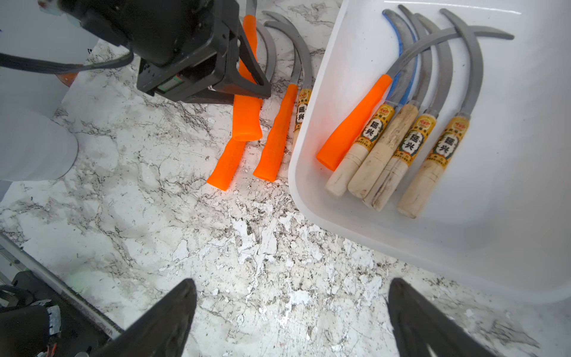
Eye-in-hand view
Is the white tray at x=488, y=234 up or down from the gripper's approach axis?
down
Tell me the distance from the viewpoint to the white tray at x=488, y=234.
22.1 cm
